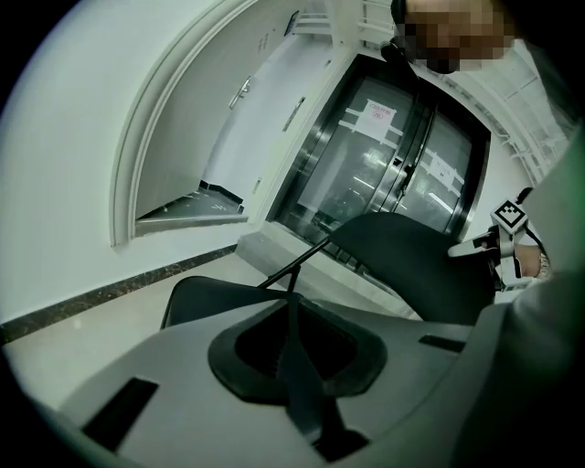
Question: please estimate depth for point x=232, y=205
[cm]
Answer: 133 cm

Question: Along the viewing direction, how far away is point x=271, y=220? [cm]
Answer: 142 cm

Question: Estimate the distance between the camera and point x=303, y=171. [cm]
Answer: 134 cm

Question: Can you estimate how far point x=232, y=205 is from point x=408, y=294? [cm]
Answer: 146 cm

Question: Point x=300, y=189 — depth? [cm]
Answer: 138 cm

Question: Work out how far point x=408, y=294 is from the camera's viewpoint. [cm]
Answer: 23 cm

Question: Quick check: how far is point x=271, y=220 from point x=300, y=189? [cm]
Answer: 43 cm

Question: What's the depth of point x=379, y=151 in this frame? [cm]
Answer: 110 cm

